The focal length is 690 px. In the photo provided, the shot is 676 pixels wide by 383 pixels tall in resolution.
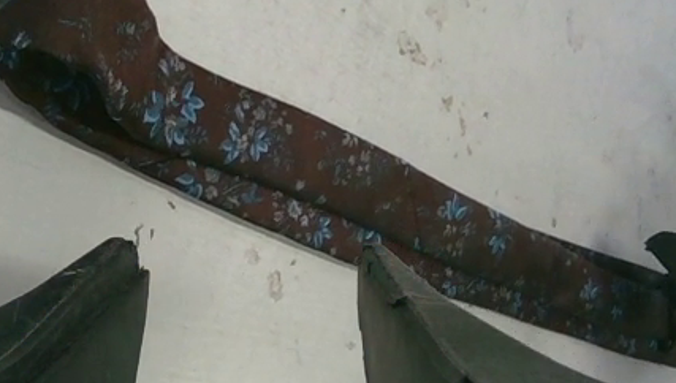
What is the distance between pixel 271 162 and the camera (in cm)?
23.8

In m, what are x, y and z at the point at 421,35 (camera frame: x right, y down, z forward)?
(0.037, -0.070, 0.313)

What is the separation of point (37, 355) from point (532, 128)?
13.41 inches

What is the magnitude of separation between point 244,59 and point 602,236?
0.30 m

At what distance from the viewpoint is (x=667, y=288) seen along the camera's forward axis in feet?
1.57

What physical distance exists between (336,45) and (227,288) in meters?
0.11

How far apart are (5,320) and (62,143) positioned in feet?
0.38

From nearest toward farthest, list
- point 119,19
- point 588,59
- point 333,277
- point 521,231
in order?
1. point 119,19
2. point 333,277
3. point 521,231
4. point 588,59

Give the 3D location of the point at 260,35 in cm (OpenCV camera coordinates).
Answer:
(-2.9, -5.7, 24.7)

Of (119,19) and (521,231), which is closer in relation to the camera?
(119,19)

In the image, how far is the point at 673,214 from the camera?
541mm

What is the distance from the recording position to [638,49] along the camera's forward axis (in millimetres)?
479

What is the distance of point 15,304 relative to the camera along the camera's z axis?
0.10 meters

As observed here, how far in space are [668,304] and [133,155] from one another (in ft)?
1.35

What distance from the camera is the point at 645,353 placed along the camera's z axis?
49.3 cm

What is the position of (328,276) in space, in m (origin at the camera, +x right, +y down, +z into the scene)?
(-0.005, 0.034, 0.280)

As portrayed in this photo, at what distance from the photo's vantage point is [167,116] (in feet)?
0.68

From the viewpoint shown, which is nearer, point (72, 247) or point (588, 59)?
point (72, 247)

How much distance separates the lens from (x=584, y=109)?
42.7cm

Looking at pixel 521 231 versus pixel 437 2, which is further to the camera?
pixel 521 231

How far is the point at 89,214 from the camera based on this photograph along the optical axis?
0.668 ft

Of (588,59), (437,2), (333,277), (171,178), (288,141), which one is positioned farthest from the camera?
(588,59)

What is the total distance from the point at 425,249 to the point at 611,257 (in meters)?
0.19
